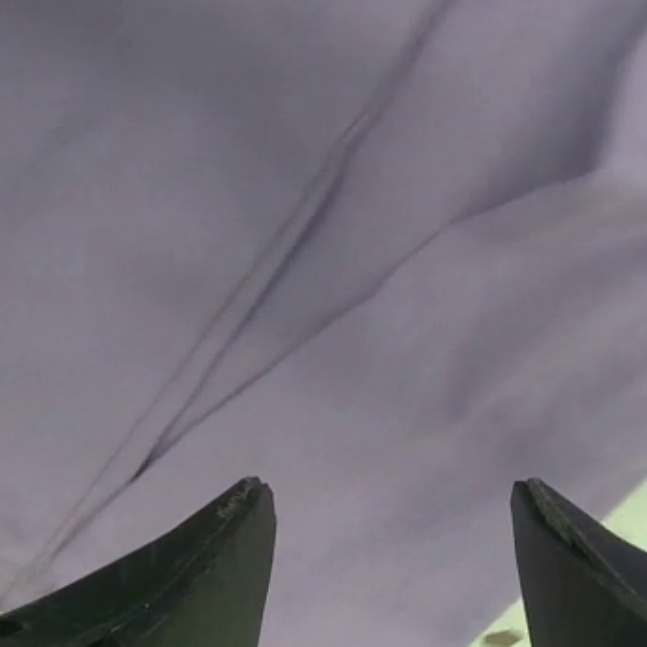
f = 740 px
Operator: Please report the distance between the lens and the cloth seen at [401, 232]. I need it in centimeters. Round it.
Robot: 20 cm
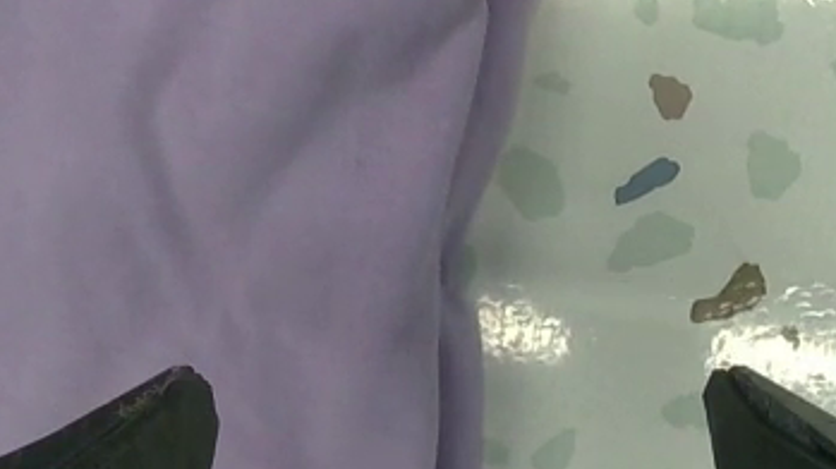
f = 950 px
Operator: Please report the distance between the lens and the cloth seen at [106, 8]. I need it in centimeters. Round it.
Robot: 20 cm
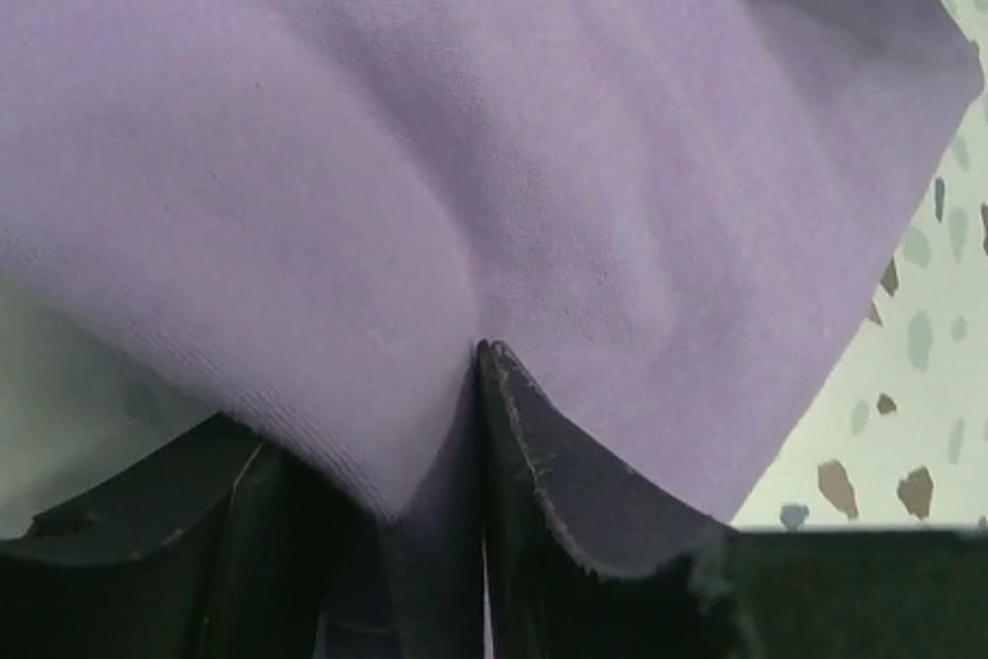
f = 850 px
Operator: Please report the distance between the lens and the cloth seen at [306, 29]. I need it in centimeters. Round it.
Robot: 14 cm
